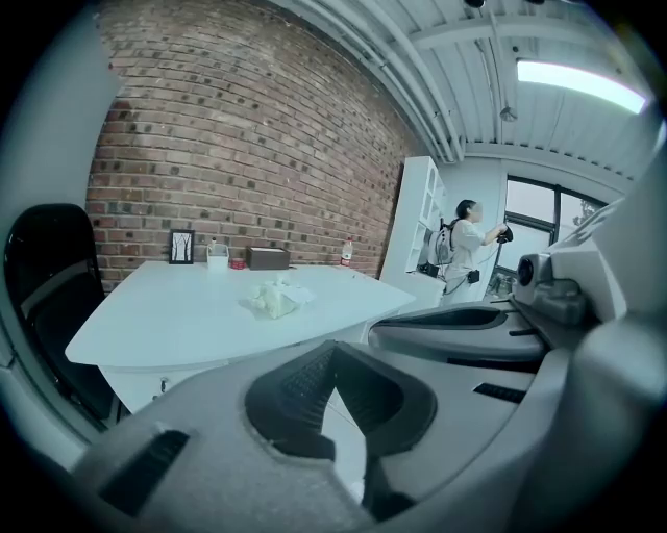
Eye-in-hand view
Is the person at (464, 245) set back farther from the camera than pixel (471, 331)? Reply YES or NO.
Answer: YES
